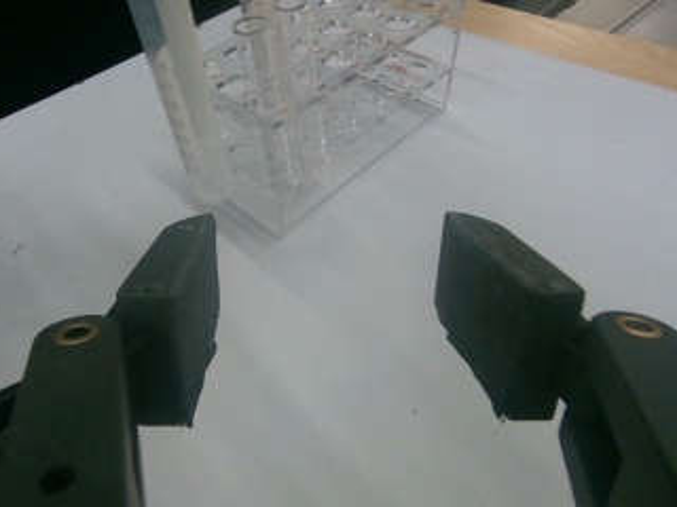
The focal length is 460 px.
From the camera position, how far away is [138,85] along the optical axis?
360 mm

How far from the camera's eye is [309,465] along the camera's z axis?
17.4 cm

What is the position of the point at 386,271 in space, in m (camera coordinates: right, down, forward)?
(0.023, 0.009, 0.232)

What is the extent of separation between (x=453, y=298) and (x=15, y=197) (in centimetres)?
29.6

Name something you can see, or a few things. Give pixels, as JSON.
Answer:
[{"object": "clear rack", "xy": [324, 96]}]

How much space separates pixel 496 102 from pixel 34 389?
1.066ft

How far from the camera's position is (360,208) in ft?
0.857

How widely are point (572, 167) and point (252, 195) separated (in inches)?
7.20

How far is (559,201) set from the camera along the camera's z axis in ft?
0.850

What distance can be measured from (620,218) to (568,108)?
0.099 m

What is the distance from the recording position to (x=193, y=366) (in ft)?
0.266

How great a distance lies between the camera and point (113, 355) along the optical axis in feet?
0.208

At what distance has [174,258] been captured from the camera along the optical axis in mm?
82

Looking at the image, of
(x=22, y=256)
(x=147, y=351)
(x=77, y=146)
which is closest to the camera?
(x=147, y=351)

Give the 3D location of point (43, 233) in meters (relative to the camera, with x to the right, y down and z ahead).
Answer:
(-0.175, -0.012, 0.256)

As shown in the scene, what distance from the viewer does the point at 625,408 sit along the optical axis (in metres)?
0.062

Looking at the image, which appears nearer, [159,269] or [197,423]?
[159,269]
